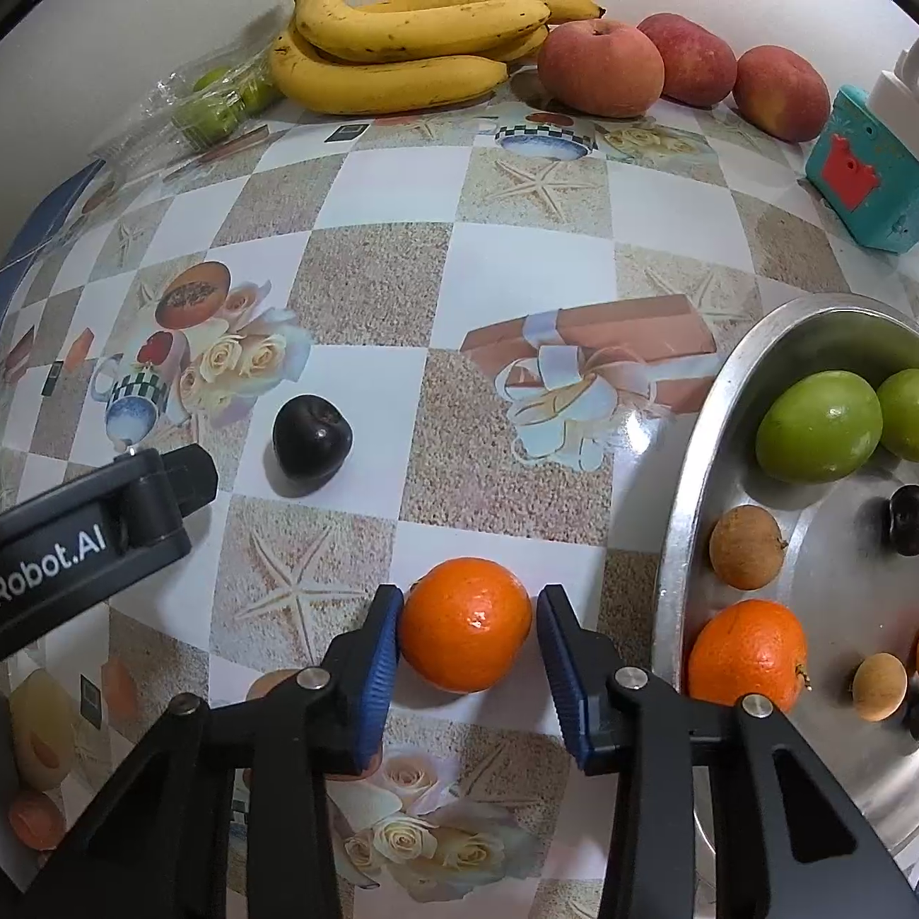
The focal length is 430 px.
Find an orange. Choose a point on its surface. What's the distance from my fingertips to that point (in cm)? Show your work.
Where the fingertips would meet: pixel (469, 606), depth ≈ 12.9 cm
Orange: pixel (466, 623), depth ≈ 9.6 cm
Ahead = object depth − fingertip depth = 9.6 − 12.9 = -3.3 cm
Right of the fingertips ≈ -0.1 cm
Down from the fingertips ≈ -0.5 cm
Straight-line distance = √(ahead² + right² + down²) = √((-3.3)² + (-0.1)² + (-0.5)²) = 3.3 cm
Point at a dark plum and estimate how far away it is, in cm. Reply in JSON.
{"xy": [312, 439], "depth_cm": 12.5}
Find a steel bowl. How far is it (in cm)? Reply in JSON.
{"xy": [693, 452], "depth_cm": 9.9}
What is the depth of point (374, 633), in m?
0.09
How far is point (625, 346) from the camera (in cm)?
13.9
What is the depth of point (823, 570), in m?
0.12
